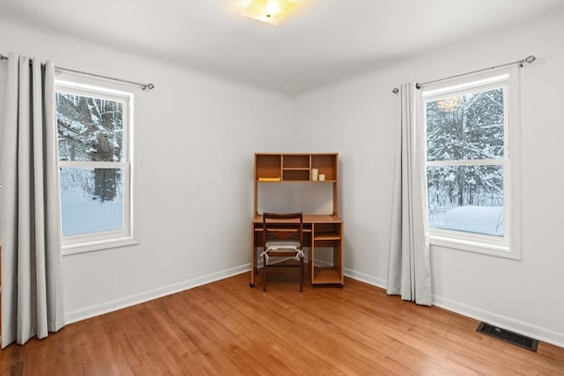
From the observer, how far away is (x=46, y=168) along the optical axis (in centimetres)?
230

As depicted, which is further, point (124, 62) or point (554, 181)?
point (124, 62)

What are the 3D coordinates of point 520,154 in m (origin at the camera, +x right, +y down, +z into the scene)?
(1.98, -0.28, 2.37)

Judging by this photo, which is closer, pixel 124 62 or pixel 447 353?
pixel 447 353

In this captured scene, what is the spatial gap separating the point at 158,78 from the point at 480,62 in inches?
123

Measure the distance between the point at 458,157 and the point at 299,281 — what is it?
217cm

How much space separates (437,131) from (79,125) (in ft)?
11.7

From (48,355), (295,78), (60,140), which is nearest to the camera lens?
(48,355)

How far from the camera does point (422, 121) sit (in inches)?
115

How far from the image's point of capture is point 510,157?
2446 millimetres

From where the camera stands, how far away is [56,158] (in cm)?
236

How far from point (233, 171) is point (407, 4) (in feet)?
8.22

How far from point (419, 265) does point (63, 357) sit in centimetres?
311

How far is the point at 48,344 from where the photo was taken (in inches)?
85.2

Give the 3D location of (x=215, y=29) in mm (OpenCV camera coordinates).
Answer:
(-563, -1339, 2393)

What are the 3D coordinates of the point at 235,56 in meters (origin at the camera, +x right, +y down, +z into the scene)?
(-0.48, -1.36, 2.92)

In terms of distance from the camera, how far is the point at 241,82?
3721 mm

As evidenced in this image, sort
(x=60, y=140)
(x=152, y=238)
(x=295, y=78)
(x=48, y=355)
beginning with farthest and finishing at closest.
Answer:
(x=295, y=78), (x=152, y=238), (x=60, y=140), (x=48, y=355)

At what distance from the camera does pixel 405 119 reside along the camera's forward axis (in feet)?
9.79

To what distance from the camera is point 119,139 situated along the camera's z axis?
2.91m

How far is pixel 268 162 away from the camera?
3.89m

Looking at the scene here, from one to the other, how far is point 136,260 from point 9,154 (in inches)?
54.8

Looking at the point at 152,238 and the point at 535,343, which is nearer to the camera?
the point at 535,343
